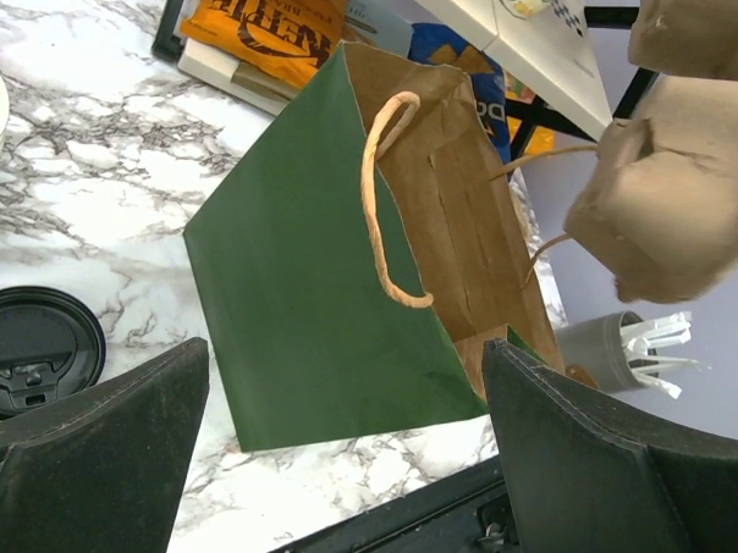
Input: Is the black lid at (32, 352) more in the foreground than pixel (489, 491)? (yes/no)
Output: Yes.
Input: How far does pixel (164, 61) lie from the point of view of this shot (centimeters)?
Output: Roughly 49.6cm.
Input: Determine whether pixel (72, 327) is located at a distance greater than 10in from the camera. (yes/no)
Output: Yes.
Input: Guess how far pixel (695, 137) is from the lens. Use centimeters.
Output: Roughly 17.6cm.
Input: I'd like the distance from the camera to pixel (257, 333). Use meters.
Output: Roughly 0.368m.
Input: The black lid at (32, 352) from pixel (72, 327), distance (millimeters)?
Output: Roughly 31mm.
